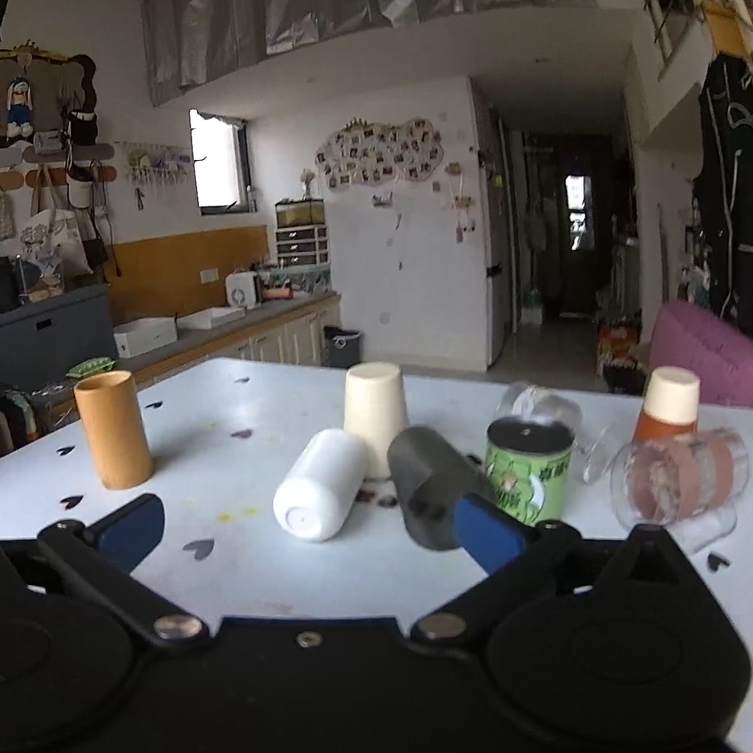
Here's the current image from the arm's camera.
Given the cream cup at (x=375, y=412) and the white cup at (x=321, y=492), the farther one from the lens is the cream cup.
Measured from the camera, the orange-and-cream inverted cup at (x=667, y=405) is 31.5 centimetres away.
Edge to edge, the white cup at (x=321, y=492) spans 5.6 centimetres.
From the lens, the dark grey cup at (x=427, y=490) is about 29.8 centimetres away.
From where the picture was taken, the green can is about 29.2 centimetres away.
